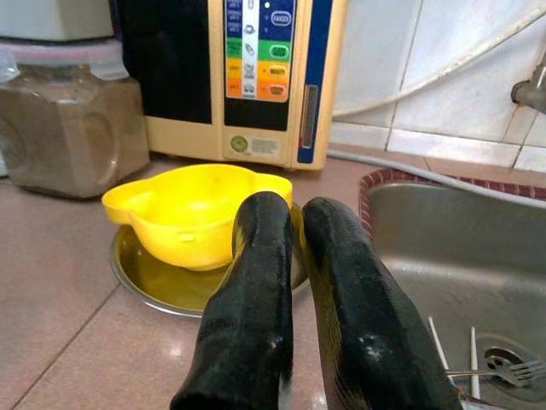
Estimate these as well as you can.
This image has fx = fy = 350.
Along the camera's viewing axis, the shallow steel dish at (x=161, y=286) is 24 cm out.
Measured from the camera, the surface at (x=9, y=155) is 33 cm away.
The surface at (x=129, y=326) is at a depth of 22 cm.
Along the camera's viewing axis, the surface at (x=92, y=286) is 25 cm out.
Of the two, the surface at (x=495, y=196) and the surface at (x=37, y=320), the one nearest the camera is the surface at (x=37, y=320).
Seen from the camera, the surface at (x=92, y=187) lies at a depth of 33 cm.
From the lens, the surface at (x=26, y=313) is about 23 cm away.
